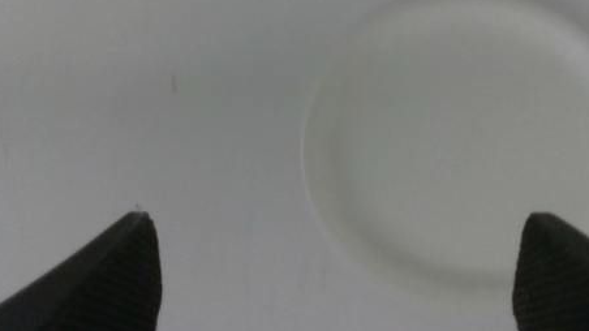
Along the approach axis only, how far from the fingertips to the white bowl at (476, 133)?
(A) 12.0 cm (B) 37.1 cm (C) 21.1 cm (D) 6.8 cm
(C)
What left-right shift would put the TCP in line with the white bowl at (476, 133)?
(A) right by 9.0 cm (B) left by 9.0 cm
(A)
